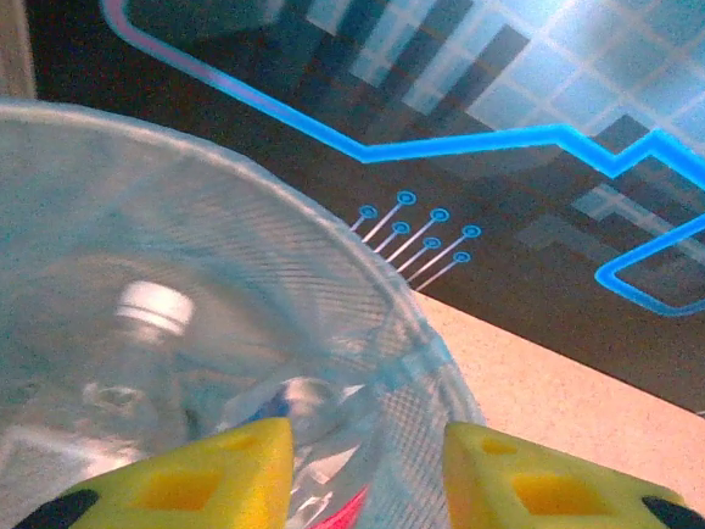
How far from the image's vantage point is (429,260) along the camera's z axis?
1.642 feet

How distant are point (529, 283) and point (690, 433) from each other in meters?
0.410

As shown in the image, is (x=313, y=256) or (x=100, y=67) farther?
(x=100, y=67)

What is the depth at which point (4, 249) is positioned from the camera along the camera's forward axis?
0.597 ft

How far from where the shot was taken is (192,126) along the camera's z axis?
0.404 m

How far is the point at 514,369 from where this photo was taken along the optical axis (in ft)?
1.859

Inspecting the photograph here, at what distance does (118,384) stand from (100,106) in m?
0.303

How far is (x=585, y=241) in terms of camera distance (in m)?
0.432

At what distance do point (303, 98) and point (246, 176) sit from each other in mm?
214

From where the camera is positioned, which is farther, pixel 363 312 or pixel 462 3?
pixel 462 3

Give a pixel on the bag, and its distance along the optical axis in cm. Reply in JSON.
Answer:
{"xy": [274, 223], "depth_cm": 17.7}

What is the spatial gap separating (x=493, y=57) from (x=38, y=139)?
0.862 ft

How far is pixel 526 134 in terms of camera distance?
0.348 metres

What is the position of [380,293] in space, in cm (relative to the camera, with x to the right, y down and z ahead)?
(1.0, 1.1, 17.4)

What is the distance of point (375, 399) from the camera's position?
18.3 centimetres

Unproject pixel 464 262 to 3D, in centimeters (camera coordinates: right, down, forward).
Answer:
(11.7, -0.2, 49.3)

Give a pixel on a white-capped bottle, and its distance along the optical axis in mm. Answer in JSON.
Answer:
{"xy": [152, 311], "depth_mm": 214}

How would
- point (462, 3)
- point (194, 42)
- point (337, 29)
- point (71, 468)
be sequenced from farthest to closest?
point (194, 42), point (337, 29), point (462, 3), point (71, 468)

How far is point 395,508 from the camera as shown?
0.168 m
